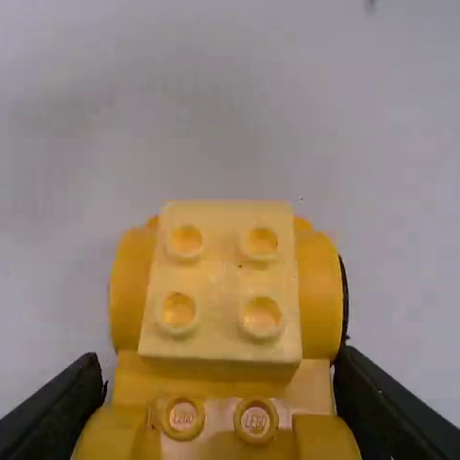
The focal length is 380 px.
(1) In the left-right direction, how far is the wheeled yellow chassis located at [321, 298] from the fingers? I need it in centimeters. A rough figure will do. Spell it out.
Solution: right two centimetres
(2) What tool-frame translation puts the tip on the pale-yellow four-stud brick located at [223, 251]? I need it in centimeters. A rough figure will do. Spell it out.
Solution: right zero centimetres, up three centimetres, forward zero centimetres
